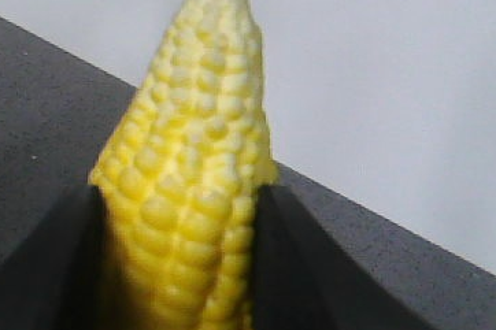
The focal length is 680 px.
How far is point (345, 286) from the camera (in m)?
0.082
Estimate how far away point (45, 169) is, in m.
0.688
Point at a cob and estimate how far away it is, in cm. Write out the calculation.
Pixel: (182, 166)
Opposite edges: (102, 192), (254, 201)
Apparent span = √((254 − 102)² + (201 − 192)²) = 152 px
Actual span ≈ 2.4 cm
Depth = focal length × actual span / apparent span = 680 × 2.4 / 152 = 10.7 cm
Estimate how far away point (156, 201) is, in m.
0.104
